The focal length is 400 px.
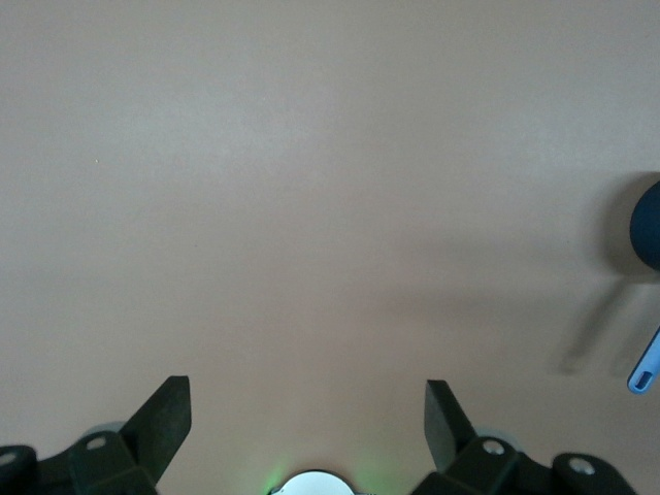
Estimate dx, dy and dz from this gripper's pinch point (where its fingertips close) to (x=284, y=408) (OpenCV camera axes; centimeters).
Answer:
(-7.6, 21.5, 53.9)

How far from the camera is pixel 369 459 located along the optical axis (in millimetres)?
715

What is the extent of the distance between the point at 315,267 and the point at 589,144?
0.46m

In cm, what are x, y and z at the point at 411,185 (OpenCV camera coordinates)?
(12.3, -10.5, 62.6)

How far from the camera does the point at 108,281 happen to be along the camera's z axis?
0.67m

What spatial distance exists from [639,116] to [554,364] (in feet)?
1.34

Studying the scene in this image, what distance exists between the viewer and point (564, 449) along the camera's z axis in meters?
0.70

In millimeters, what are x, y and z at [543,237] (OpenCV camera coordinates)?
(335, -23, 632)

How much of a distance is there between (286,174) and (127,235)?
0.28 m

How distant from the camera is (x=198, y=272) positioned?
2.177ft

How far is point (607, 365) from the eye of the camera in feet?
2.18

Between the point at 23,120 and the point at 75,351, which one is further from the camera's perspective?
the point at 75,351

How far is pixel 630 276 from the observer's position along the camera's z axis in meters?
0.64

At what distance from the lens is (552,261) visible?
25.10 inches

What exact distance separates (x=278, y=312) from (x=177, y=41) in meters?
0.45

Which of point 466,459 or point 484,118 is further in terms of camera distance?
point 484,118

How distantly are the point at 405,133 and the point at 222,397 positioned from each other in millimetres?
544

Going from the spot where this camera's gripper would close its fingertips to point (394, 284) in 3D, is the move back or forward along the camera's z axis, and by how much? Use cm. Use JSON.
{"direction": "forward", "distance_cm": 49.0}

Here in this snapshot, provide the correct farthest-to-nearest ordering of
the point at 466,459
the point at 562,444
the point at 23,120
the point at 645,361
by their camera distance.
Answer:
the point at 562,444 → the point at 23,120 → the point at 645,361 → the point at 466,459

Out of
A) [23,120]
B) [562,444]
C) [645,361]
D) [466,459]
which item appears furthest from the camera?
[562,444]

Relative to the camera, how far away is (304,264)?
2.145 feet

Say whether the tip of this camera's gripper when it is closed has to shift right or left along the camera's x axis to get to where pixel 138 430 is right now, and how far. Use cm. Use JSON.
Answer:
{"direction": "left", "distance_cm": 4.6}

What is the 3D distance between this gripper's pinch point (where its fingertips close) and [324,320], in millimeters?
508

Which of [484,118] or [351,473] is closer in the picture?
[484,118]

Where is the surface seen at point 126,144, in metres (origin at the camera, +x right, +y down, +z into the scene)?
(-0.329, -0.170, 0.630)

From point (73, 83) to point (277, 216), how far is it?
37.7cm

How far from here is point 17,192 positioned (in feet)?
2.13
